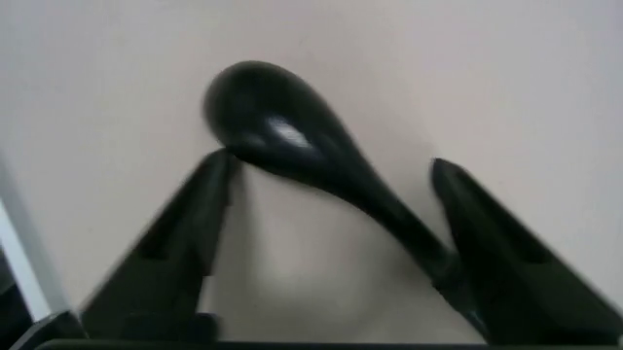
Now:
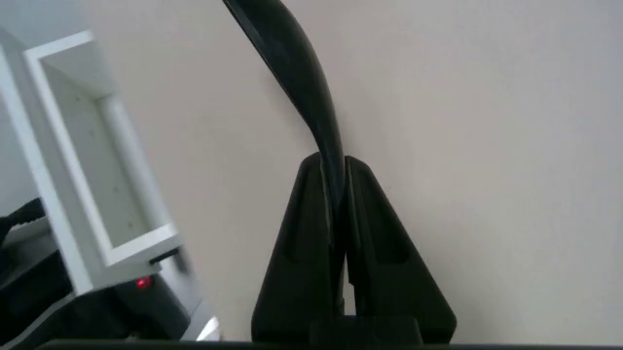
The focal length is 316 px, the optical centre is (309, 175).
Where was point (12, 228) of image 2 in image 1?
out of view
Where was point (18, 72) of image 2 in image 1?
out of view
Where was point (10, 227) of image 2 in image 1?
out of view
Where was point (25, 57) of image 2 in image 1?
out of view
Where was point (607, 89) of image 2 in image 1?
[599, 46]
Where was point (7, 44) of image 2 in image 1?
out of view
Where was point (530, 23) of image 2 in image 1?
out of view
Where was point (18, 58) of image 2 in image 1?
out of view
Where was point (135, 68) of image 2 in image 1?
out of view
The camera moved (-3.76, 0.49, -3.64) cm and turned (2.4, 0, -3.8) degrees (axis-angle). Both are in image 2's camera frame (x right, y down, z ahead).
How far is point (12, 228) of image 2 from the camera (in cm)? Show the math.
Match in image 1: out of view, so can't triangulate
Depth ≈ 65.1 cm
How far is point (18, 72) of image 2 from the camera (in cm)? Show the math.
Match in image 1: out of view, so can't triangulate
Depth ≈ 41.6 cm
